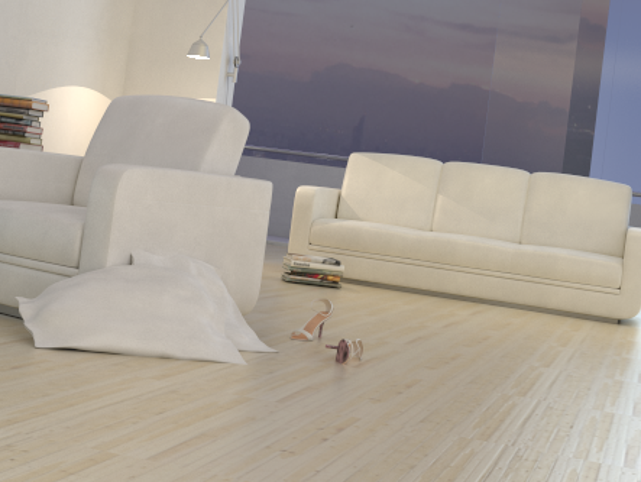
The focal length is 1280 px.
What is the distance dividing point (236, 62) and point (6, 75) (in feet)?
6.66

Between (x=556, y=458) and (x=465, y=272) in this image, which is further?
(x=465, y=272)

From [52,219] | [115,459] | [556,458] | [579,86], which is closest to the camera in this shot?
[115,459]

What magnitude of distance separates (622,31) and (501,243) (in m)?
3.61

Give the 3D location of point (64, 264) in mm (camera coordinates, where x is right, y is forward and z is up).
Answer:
(-855, 4269, -78)

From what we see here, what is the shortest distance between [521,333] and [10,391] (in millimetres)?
3648

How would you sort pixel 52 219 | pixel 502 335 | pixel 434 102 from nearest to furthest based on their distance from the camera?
pixel 52 219 → pixel 502 335 → pixel 434 102

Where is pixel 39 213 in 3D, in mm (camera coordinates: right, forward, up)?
(-961, 4359, 93)

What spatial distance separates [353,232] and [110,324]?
4220mm

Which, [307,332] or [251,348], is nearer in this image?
[251,348]

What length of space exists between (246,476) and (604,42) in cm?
881

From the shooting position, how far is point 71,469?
2439 millimetres

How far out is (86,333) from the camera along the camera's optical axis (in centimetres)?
388

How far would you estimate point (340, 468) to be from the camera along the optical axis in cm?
278

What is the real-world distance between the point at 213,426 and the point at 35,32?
5.17 m

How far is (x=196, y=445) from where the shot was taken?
2807 mm

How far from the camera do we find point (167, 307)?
4060mm

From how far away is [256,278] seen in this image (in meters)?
4.84

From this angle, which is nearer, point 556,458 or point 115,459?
point 115,459

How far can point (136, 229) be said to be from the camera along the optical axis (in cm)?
424

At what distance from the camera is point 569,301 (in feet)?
25.4

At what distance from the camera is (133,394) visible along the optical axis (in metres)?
3.30

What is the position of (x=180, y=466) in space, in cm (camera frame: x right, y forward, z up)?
(-28, 259, -45)
